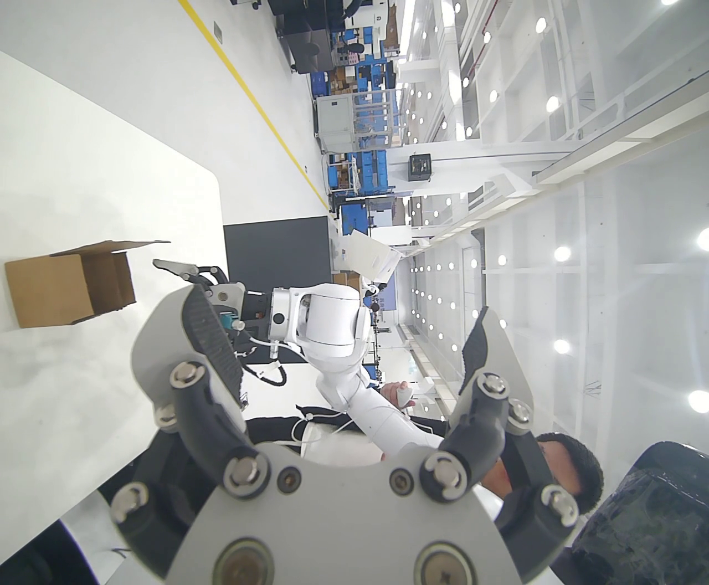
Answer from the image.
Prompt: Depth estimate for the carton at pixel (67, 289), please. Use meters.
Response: about 0.281 meters

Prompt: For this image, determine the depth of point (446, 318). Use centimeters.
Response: about 702.1 centimeters

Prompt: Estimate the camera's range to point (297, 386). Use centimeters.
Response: about 368.9 centimeters

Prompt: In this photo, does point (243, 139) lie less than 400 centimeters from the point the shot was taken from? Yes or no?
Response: yes

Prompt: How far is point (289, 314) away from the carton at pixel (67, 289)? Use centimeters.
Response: about 25.5 centimeters

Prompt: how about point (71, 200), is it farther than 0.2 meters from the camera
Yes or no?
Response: yes

